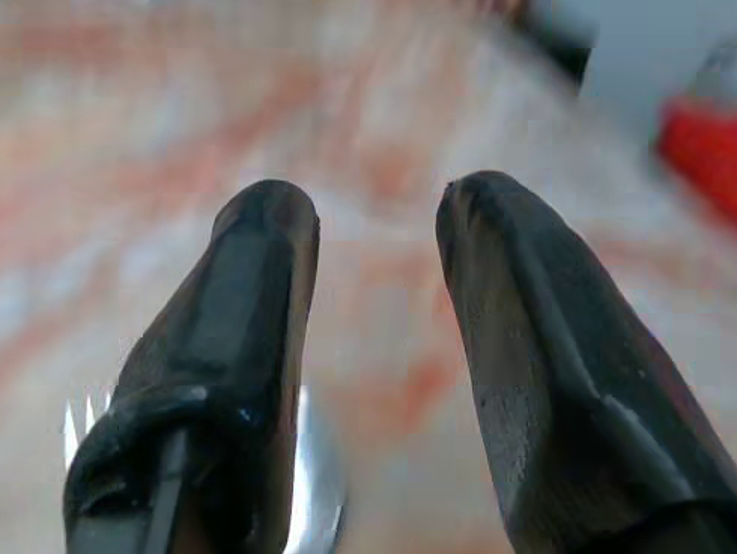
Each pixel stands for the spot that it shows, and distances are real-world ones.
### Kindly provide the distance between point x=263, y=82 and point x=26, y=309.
23.5 centimetres.

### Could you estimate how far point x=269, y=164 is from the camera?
32.2 centimetres.

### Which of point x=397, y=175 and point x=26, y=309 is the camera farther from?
Point x=397, y=175.

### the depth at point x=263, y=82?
40.4 centimetres.

